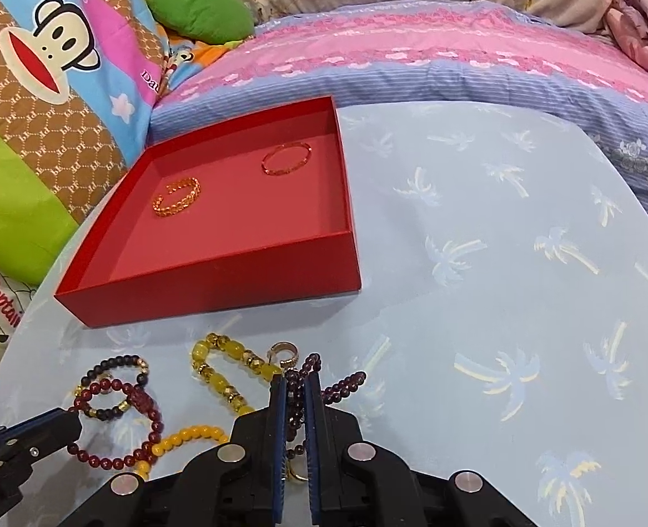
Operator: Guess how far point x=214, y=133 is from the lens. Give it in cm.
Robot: 37.5 cm
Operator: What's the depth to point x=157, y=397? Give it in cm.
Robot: 19.6 cm
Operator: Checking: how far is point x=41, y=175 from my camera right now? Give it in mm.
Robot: 343 mm
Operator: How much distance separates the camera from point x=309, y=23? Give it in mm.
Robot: 868 mm
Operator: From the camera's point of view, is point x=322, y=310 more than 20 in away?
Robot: No
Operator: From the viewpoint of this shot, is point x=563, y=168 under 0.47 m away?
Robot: Yes
